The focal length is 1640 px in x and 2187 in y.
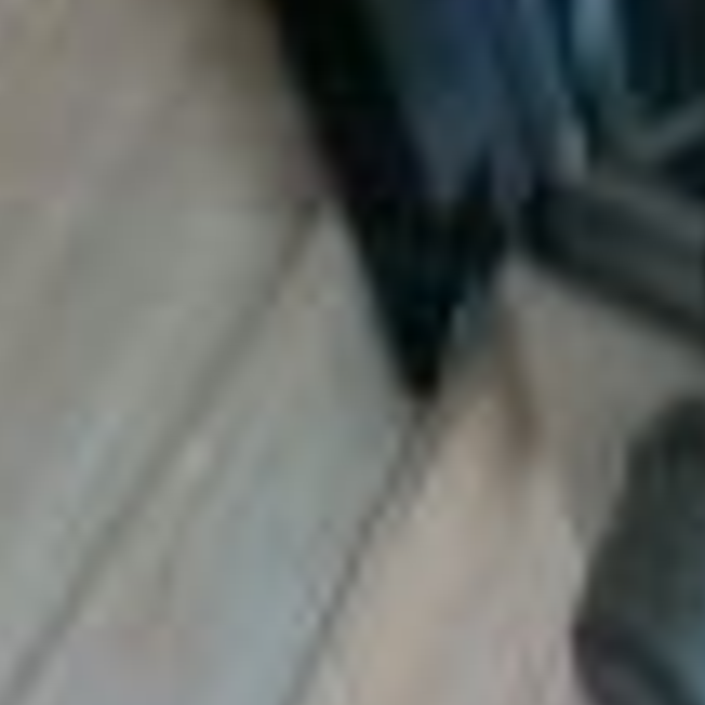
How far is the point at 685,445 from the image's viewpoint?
8.50 inches

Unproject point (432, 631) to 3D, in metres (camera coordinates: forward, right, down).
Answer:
(0.272, 0.013, 0.035)

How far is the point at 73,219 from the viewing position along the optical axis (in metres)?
0.20

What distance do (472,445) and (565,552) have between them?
0.04 metres

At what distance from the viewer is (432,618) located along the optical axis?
0.27 meters

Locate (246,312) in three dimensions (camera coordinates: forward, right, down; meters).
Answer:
(0.218, -0.014, -0.004)

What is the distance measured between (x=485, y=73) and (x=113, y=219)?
0.161 feet

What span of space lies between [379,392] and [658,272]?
4.9cm

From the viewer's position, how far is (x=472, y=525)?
0.900ft

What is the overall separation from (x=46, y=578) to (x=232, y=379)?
0.03 meters

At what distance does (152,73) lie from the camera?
0.658ft

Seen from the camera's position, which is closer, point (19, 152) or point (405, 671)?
point (19, 152)

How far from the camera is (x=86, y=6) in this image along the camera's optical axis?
19.3cm

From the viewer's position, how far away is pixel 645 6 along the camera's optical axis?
215 millimetres

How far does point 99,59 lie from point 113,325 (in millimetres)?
25

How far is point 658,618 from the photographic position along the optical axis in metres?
0.21

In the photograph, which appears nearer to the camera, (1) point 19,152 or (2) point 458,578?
(1) point 19,152

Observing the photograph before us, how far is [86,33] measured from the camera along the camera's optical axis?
19.3 centimetres

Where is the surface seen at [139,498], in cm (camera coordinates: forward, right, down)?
(21.2, -2.7, 1.4)

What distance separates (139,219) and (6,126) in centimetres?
2.0
